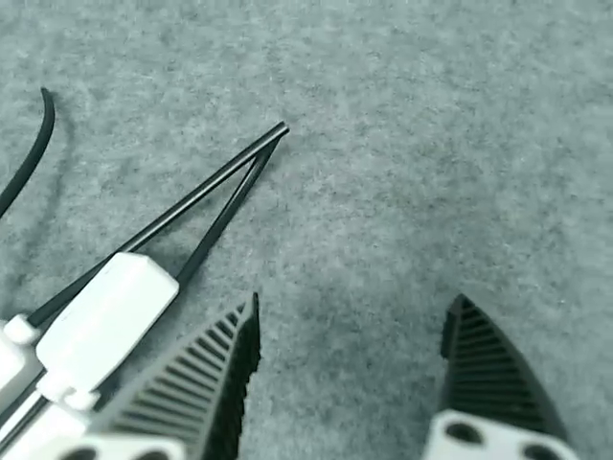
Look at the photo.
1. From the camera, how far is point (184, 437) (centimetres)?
7.6 centimetres
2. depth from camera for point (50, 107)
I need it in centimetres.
17.6 centimetres
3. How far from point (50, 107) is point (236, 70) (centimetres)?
7.7 centimetres
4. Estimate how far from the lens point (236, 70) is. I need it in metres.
0.189 metres
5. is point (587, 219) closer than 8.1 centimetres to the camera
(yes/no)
no
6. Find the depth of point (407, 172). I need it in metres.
0.181 metres
